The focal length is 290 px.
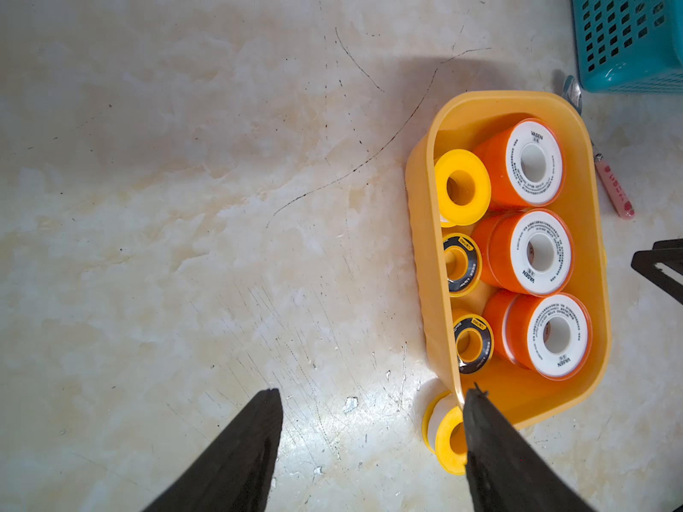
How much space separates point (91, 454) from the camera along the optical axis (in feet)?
0.690

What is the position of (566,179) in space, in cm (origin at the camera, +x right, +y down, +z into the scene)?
(20.9, -6.6, 24.7)

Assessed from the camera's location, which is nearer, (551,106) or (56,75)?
(56,75)

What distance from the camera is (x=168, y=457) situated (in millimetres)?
220

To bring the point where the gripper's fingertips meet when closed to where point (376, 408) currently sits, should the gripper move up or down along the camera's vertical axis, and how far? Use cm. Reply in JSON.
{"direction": "down", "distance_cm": 7.7}

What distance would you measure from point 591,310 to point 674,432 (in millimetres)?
287

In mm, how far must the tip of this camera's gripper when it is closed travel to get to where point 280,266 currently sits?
153

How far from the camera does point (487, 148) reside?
23.8 centimetres

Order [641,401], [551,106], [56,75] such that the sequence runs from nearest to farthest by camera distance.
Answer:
[56,75] → [551,106] → [641,401]

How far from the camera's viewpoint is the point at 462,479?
27.4 cm

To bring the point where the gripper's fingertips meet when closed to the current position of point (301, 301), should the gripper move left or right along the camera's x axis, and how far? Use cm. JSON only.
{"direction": "left", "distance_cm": 4.0}

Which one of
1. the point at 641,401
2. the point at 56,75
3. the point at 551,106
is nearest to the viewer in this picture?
the point at 56,75

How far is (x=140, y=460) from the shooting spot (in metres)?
0.216

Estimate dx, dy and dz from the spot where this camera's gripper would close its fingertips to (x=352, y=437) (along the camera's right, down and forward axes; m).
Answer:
(0.002, 0.098, 0.153)

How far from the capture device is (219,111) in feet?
0.724

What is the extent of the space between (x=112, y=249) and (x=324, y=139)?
169 millimetres

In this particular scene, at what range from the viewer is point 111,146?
207 mm

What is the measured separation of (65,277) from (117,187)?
6.4cm

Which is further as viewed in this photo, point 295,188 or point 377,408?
point 377,408

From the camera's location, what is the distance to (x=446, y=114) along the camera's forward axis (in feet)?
0.634

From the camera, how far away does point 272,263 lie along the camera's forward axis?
0.760 ft

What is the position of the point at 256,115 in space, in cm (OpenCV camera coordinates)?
(-6.5, -10.2, 22.6)

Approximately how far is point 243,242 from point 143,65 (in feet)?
0.435

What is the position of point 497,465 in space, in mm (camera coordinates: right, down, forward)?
(39, 49, 69)

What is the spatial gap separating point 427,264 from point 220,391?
182mm

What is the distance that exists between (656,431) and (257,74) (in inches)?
23.11
